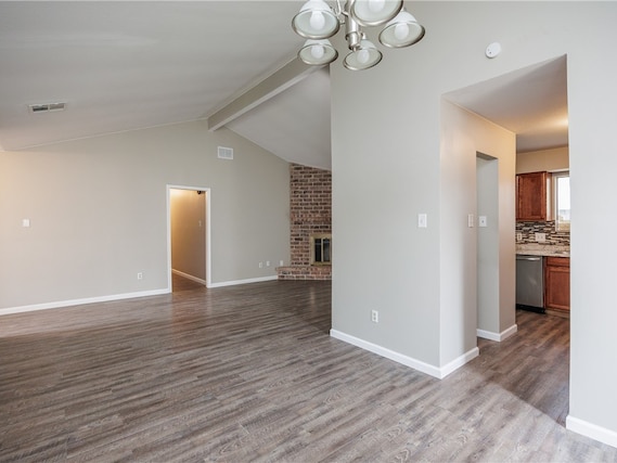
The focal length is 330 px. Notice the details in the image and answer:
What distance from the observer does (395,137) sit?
293 cm

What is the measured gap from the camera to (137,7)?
2227mm

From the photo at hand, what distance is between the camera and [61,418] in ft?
7.16

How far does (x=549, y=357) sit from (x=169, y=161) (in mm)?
6102

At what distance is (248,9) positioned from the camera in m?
2.70

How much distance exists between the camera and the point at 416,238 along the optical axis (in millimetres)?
2797

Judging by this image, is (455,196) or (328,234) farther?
(328,234)

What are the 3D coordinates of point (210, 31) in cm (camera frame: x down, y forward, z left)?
(-174, 290, 85)

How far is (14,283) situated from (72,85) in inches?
131

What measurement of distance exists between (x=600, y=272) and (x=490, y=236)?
1.66m

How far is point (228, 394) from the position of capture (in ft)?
8.07

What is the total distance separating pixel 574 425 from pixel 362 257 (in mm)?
1902

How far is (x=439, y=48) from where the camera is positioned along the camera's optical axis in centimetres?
261

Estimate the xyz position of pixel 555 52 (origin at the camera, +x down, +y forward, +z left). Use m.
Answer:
(-1.09, 2.02, -1.51)

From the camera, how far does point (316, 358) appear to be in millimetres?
3072

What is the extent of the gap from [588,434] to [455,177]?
6.25 feet

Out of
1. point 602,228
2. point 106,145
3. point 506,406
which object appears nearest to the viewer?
point 602,228

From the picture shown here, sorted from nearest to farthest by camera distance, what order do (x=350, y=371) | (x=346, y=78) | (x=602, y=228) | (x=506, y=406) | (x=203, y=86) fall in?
(x=602, y=228), (x=506, y=406), (x=350, y=371), (x=346, y=78), (x=203, y=86)

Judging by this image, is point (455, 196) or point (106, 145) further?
point (106, 145)

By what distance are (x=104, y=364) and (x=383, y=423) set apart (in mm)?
2474

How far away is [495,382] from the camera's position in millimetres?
2591

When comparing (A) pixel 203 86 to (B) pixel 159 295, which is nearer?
(A) pixel 203 86

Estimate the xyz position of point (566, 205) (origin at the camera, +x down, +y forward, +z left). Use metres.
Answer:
(-0.38, 4.80, -3.75)
